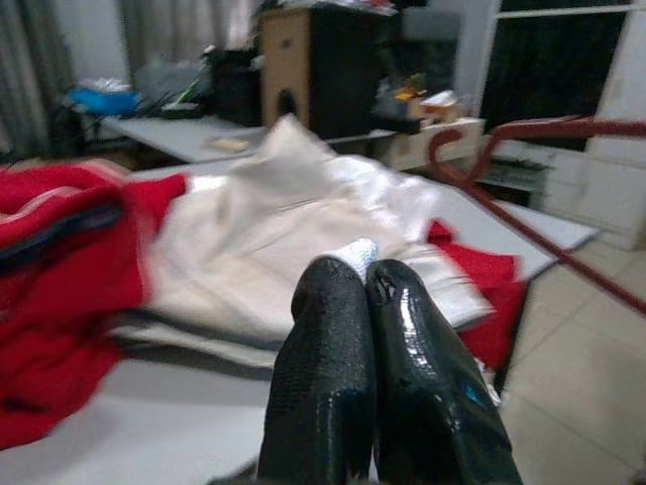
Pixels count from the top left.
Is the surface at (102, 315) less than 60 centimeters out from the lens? Yes
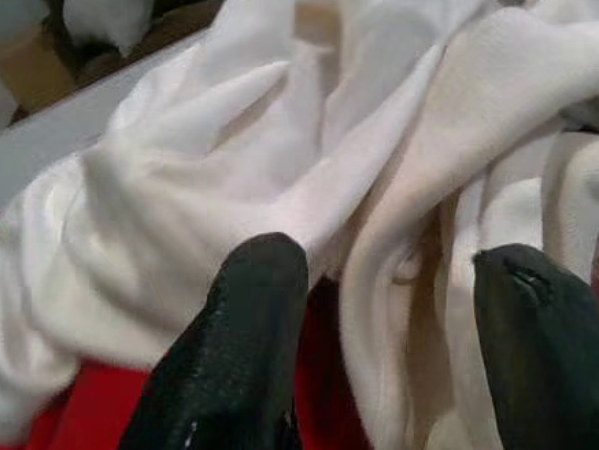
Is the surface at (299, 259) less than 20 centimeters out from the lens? Yes
